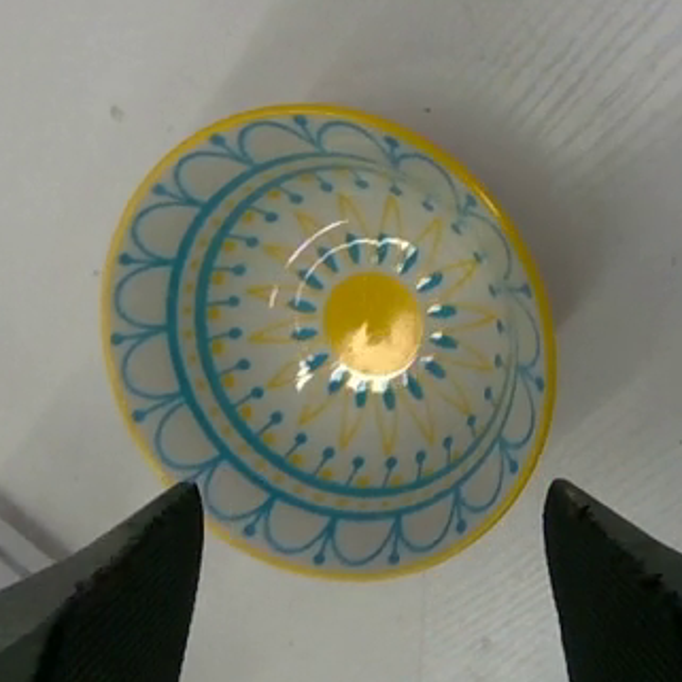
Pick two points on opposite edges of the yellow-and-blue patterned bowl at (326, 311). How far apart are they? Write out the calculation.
Physical span ~ 11.8 cm
Opposite edges: (162, 164), (500, 514)
Span in pixels = sqrt((500 - 162)**2 + (514 - 164)**2) = 487 px
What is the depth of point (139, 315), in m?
0.226
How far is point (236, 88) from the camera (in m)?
0.248
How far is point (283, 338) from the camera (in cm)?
24.3
